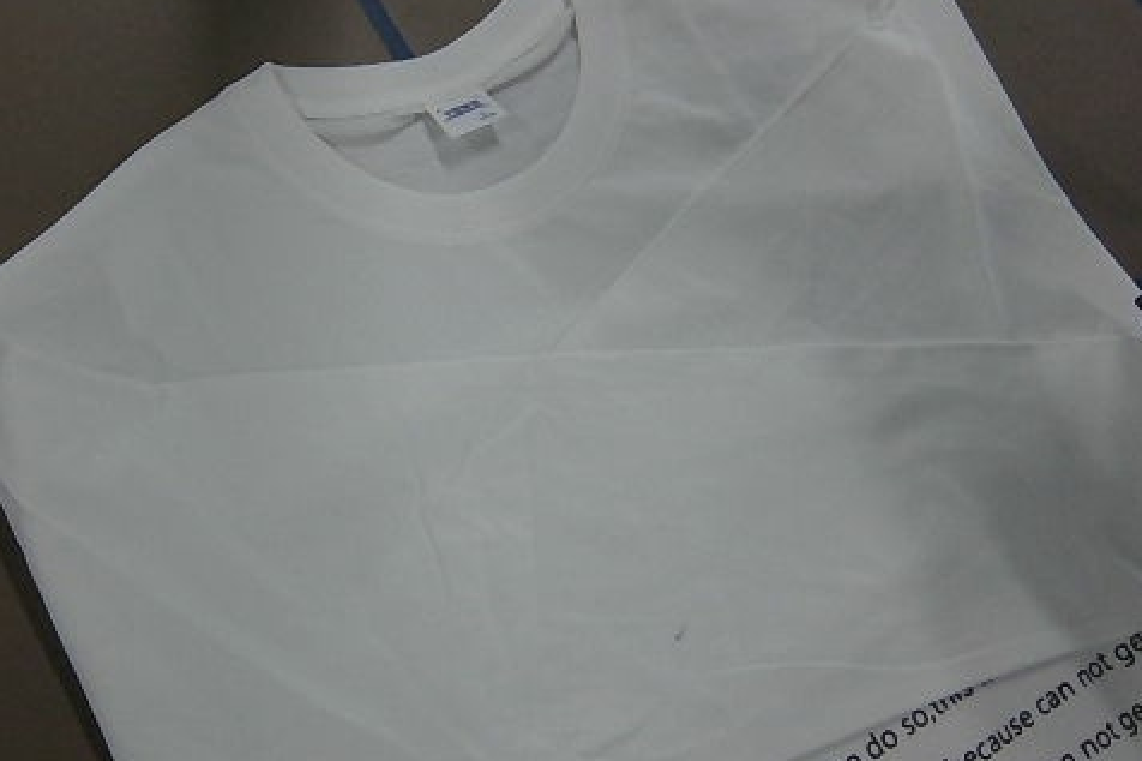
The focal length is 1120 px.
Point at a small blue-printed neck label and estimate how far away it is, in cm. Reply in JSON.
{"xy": [461, 116], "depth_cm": 51.2}
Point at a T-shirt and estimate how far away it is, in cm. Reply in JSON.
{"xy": [488, 488], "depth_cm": 45.3}
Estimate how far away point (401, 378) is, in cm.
46.5
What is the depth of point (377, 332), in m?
0.47
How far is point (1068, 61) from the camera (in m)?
0.58
